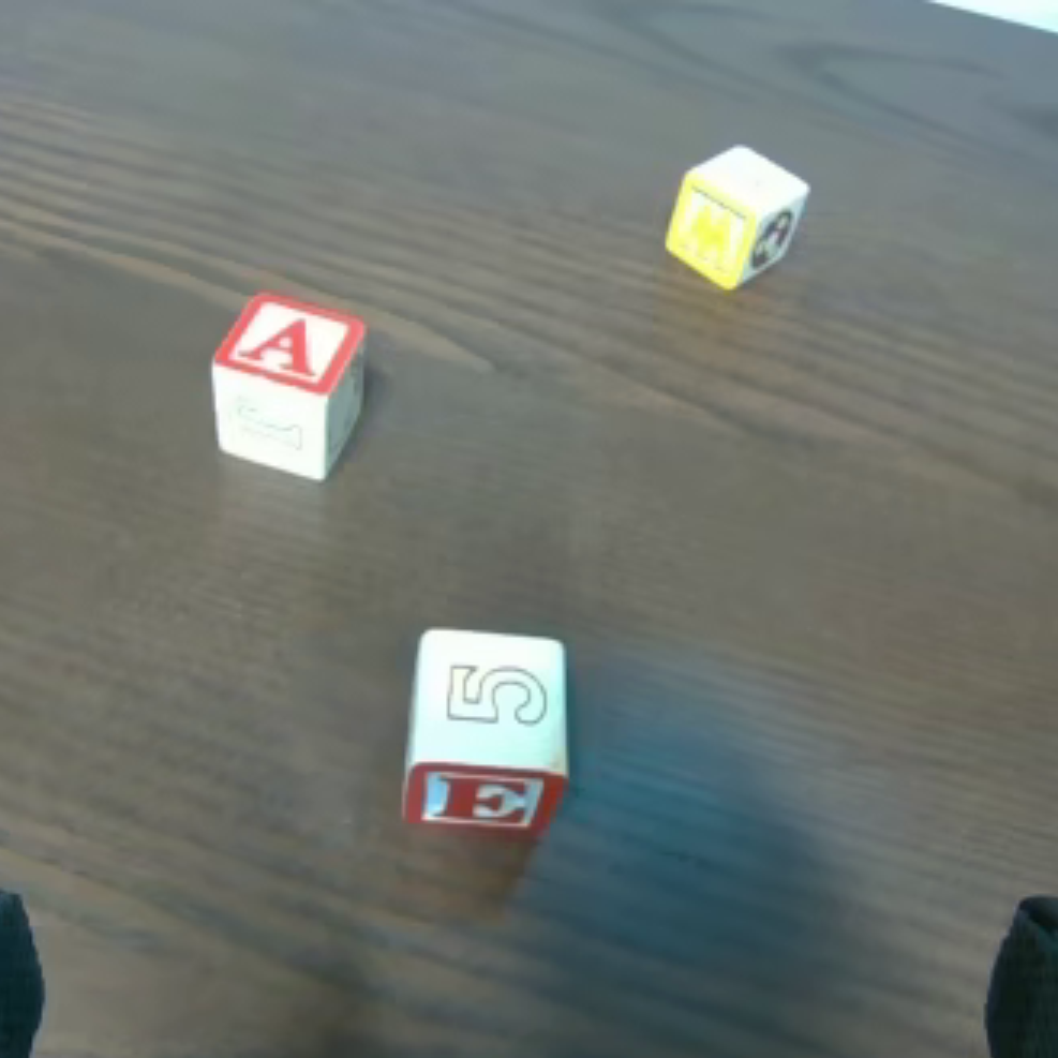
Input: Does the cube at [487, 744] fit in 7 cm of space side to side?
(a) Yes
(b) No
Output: a
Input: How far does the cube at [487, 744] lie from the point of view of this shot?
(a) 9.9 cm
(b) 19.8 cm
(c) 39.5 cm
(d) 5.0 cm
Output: b
